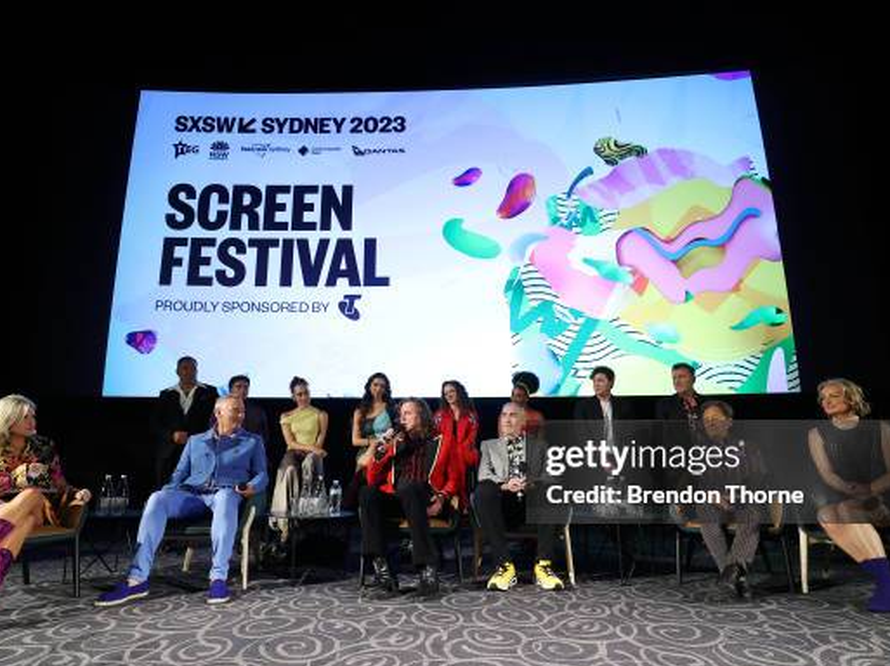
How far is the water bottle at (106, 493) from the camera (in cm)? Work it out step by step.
Opposite edges: (109, 474), (104, 514)
Real size: about 26.9 cm
Apparent size = sqrt((109 - 104)^2 + (514 - 474)^2) = 40 px
Focal length: about 560 px
Distance = focal length * real size / apparent size = 560 * 26.9 / 40 = 376.6 cm
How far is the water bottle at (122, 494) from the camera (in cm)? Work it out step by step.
Opposite edges: (124, 474), (120, 513)
Real size: about 26.5 cm
Apparent size = sqrt((124 - 120)^2 + (513 - 474)^2) = 39 px
Distance = focal length * real size / apparent size = 560 * 26.5 / 39 = 380.5 cm
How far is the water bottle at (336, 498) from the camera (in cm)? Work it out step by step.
Opposite edges: (335, 479), (335, 514)
Real size: about 22.5 cm
Apparent size = 514 - 479 = 35 px
Distance = focal length * real size / apparent size = 560 * 22.5 / 35 = 360.0 cm
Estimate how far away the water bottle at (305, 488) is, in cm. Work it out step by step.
Opposite edges: (308, 469), (303, 515)
Real size: about 30.1 cm
Apparent size = sqrt((308 - 303)^2 + (515 - 469)^2) = 46 px
Distance = focal length * real size / apparent size = 560 * 30.1 / 46 = 366.4 cm
